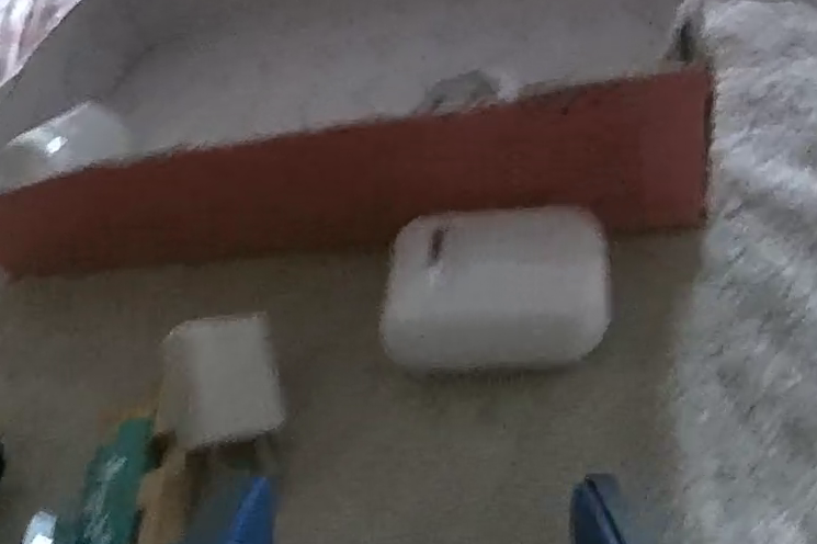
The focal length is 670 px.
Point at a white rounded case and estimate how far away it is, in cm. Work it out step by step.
Position in the image: (496, 287)
Edges: (383, 294), (610, 285)
Apparent size = sqrt((610 - 383)^2 + (294 - 285)^2) = 227 px
True size: about 5.5 cm
Depth = focal length * true size / apparent size = 670 * 5.5 / 227 = 16.2 cm
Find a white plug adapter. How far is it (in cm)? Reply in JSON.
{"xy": [225, 383], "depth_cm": 15.5}
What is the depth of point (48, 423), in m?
0.199
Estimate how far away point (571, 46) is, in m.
0.227
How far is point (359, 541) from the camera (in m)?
0.149
